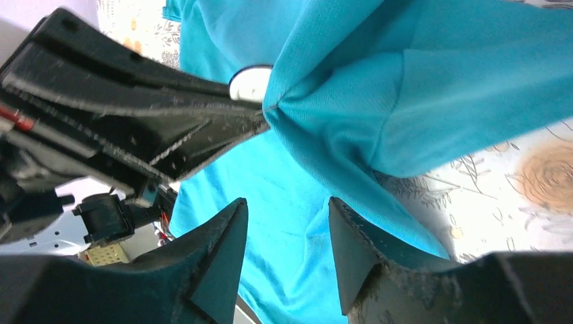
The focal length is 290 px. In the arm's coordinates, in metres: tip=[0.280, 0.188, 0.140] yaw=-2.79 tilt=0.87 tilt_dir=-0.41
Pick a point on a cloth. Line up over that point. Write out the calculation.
Cloth: at (414, 80)
Where the gripper would land: (376, 157)
Gap right in the picture ≈ 0.025 m
Gap up in the picture ≈ 0.057 m
Picture right, in the arm's axes = (cos(yaw), sin(yaw)) = (cos(-2.79), sin(-2.79)) = (-0.939, -0.344)
Picture up, in the arm's axes = (-sin(yaw), cos(yaw)) = (0.344, -0.939)
Move = gap right · picture right + gap up · picture up = 0.025 · (-0.939, -0.344) + 0.057 · (0.344, -0.939) = (-0.004, -0.062) m
Target = tip + move = (0.280, 0.188) + (-0.004, -0.062) = (0.276, 0.126) m
Distance to move = √((-0.004)² + (-0.062)²) = 0.062 m
Already lined up (within 0.02 m)? 0.062 ≥ 0.02, so no
